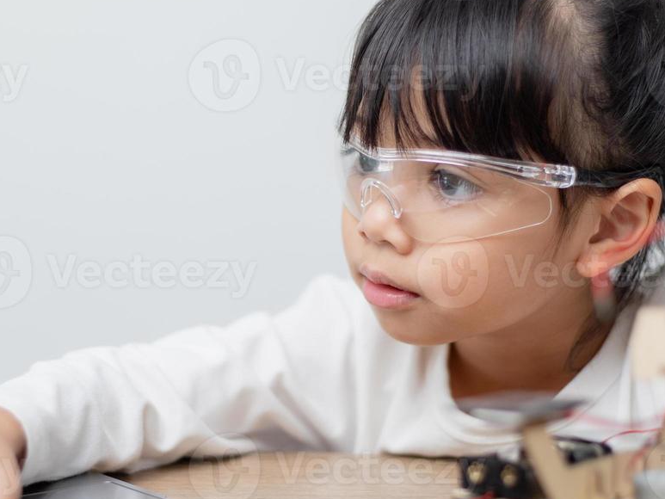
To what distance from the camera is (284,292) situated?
6.39ft

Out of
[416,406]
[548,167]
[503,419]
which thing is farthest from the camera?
[416,406]

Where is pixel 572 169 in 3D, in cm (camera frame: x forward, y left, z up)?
(110, -22, 7)

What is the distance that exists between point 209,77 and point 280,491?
107 centimetres

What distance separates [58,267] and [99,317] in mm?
124

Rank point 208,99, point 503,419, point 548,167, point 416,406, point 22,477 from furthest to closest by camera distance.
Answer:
point 208,99 > point 416,406 > point 548,167 > point 22,477 > point 503,419

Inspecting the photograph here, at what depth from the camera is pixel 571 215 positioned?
3.71ft

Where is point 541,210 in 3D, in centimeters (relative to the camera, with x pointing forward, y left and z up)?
(110, -19, 4)

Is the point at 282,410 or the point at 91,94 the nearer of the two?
the point at 282,410

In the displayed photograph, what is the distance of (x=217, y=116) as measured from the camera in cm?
193

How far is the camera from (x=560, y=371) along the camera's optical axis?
1277 mm

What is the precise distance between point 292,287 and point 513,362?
0.71 metres

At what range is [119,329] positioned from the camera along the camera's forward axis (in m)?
2.06

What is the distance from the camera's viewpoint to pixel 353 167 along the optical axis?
1.14m

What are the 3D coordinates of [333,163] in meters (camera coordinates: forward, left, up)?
(1.89, 0.00, 0.14)

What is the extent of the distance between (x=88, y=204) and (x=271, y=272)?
0.34 m

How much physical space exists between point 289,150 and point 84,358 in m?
0.87

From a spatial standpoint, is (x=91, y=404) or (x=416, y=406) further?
(x=416, y=406)

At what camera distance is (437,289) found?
108 centimetres

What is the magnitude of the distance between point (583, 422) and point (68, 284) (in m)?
1.13

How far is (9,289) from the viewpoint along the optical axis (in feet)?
6.79

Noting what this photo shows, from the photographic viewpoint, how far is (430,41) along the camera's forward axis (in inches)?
44.1

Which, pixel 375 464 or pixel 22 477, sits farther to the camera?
pixel 375 464
